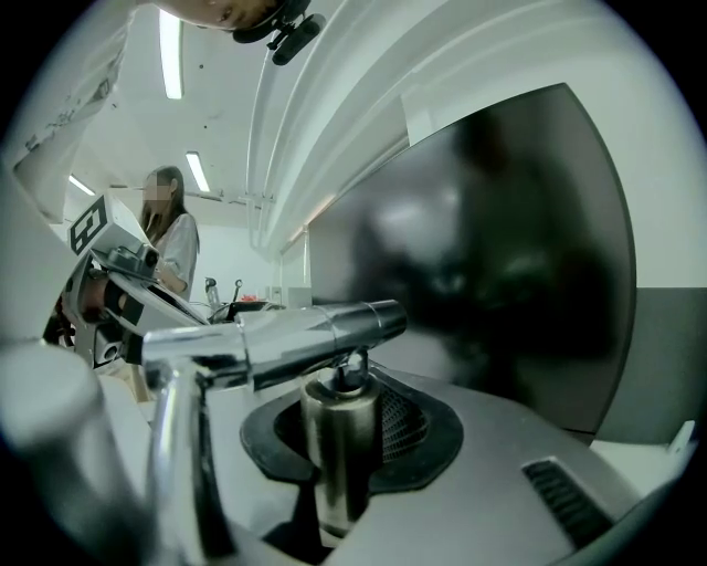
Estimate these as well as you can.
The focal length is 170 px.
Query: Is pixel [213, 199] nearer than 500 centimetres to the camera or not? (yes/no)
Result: yes
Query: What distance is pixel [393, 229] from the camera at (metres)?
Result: 0.236
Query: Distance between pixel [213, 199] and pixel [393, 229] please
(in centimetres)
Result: 466.9
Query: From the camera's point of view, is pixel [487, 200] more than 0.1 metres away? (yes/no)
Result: yes
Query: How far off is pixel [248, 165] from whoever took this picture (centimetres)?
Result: 106.7
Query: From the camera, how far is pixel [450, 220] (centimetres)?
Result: 16.7
